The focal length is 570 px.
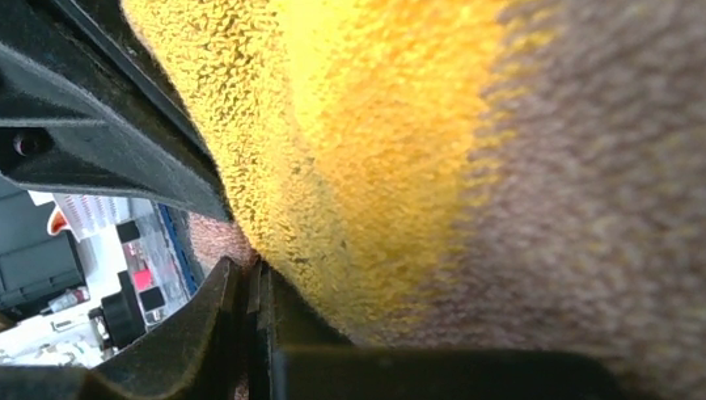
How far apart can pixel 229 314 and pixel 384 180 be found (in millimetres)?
54

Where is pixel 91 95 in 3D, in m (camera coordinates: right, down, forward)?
(-0.055, -0.022, 0.114)

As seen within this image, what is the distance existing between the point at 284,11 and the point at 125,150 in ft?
0.245

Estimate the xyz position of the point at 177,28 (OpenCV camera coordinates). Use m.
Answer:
(-0.028, -0.027, 0.088)

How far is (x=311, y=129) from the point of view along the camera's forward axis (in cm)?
7.2

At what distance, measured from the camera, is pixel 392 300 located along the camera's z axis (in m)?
0.075

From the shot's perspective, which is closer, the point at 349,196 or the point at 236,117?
the point at 349,196

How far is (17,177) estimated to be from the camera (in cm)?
15.0

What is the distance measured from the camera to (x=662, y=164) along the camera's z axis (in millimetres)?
48

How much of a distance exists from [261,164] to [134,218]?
76.9 cm

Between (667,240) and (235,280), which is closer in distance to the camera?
(667,240)

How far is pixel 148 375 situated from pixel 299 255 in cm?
3.6

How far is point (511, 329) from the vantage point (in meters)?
0.060

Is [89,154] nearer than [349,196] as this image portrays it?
No

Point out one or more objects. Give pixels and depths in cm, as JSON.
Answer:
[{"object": "towel", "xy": [408, 78], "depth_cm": 5.7}]

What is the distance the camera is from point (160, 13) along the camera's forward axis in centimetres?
8.9

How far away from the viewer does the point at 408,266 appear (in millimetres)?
69

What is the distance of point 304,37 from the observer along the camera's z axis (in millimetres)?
66
